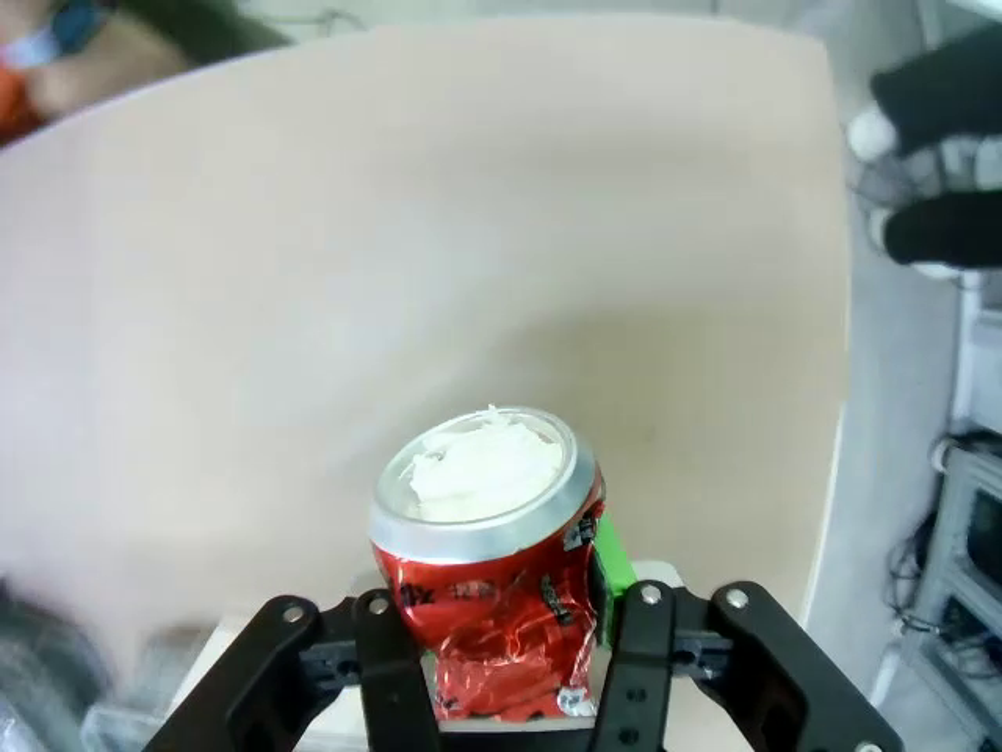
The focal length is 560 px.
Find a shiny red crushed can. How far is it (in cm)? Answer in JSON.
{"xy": [489, 588], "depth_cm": 10.3}
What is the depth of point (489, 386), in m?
0.241
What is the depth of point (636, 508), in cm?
25.1
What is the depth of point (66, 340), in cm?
24.7
